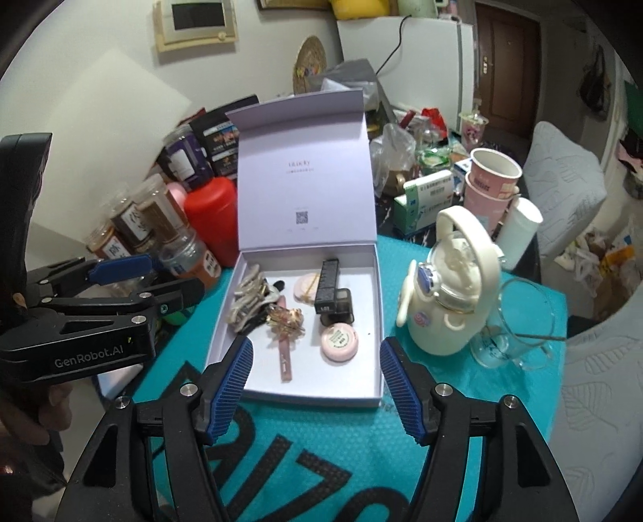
Who's farther from the camera here, the surface at [459, 301] or the surface at [515, 368]?
1: the surface at [459, 301]
2: the surface at [515, 368]
Answer: 2
Does the surface at [504, 221] lie beyond 79 cm of the camera?
1: No
2: Yes
Answer: 1
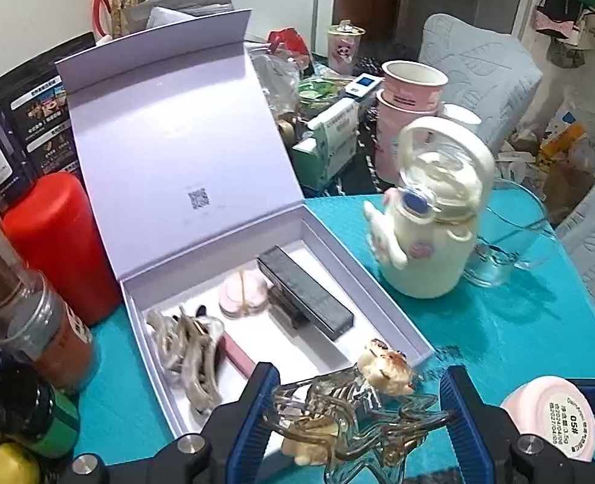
Who's farther from the camera here, the surface at [409, 68] or the surface at [510, 226]?
1: the surface at [409, 68]
2: the surface at [510, 226]
Answer: 1
Does the surface at [231, 479] lie beyond 3 cm of the camera?
1: Yes
2: No
Answer: 1
